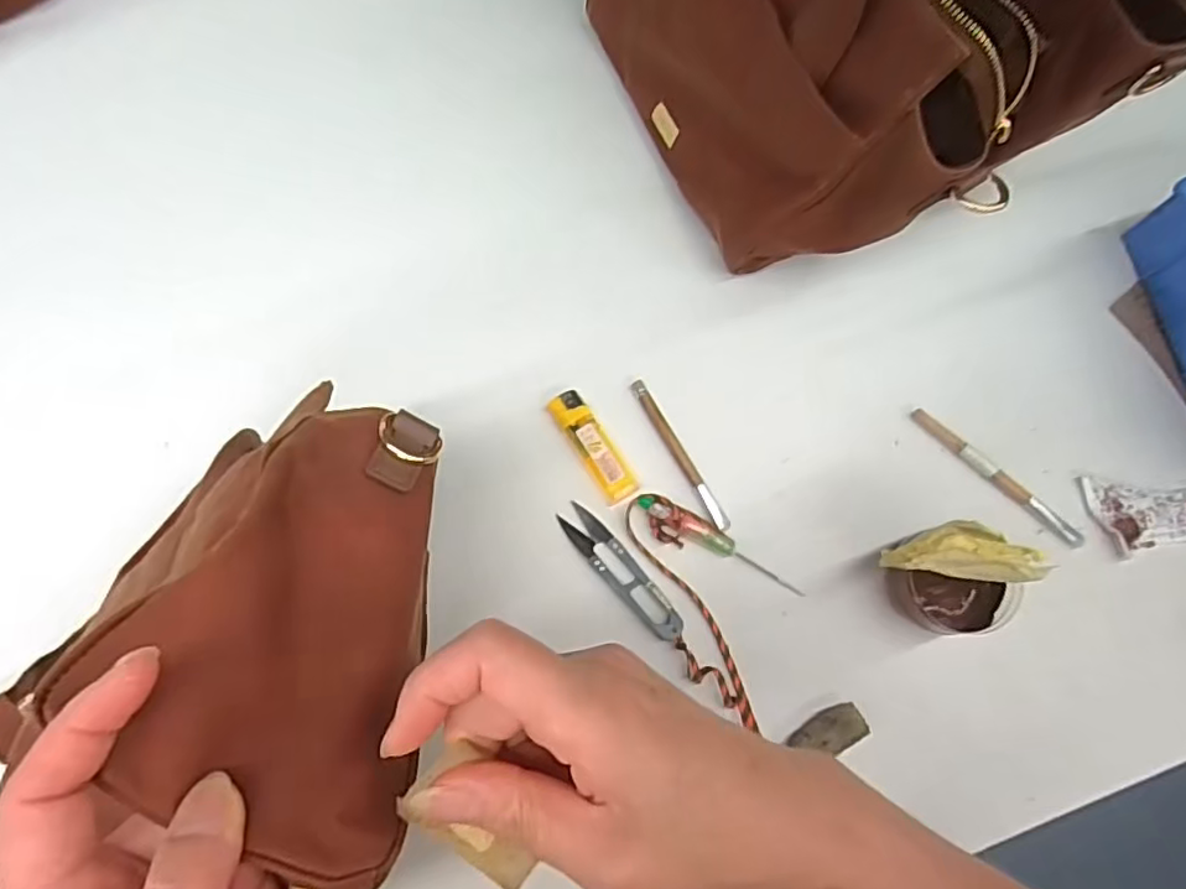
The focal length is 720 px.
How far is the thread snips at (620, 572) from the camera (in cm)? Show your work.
Opposite edges: (557, 514), (674, 643)
Physical size across the line of sight ≈ 10.8 cm
Apparent size = √((674 - 557)² + (643 - 514)²) = 174 px
Depth = focal length × physical size / apparent size = 720 × 10.8 / 174 = 44.7 cm
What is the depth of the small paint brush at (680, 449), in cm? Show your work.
Opposite edges: (633, 381), (727, 531)
Physical size across the line of sight ≈ 11.5 cm
Apparent size = √((727 - 633)² + (531 - 381)²) = 177 px
Depth = focal length × physical size / apparent size = 720 × 11.5 / 177 = 46.8 cm
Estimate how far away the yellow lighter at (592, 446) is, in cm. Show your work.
Opposite edges: (559, 393), (628, 498)
Physical size across the line of sight ≈ 8.1 cm
Apparent size = √((628 - 559)² + (498 - 393)²) = 126 px
Depth = focal length × physical size / apparent size = 720 × 8.1 / 126 = 46.3 cm
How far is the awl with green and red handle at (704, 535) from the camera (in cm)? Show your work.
Opposite edges: (633, 502), (803, 594)
Physical size across the line of sight ≈ 12.0 cm
Apparent size = √((803 - 633)² + (594 - 502)²) = 193 px
Depth = focal length × physical size / apparent size = 720 × 12.0 / 193 = 44.8 cm
